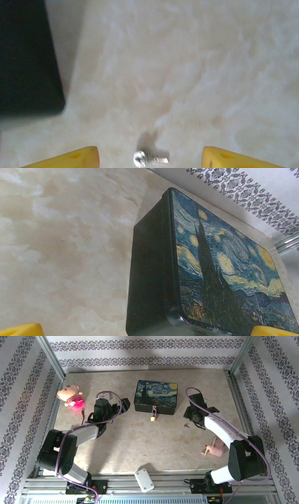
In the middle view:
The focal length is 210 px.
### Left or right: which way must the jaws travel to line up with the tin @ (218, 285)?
right

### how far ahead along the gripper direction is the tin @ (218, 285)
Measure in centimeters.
12.0 cm

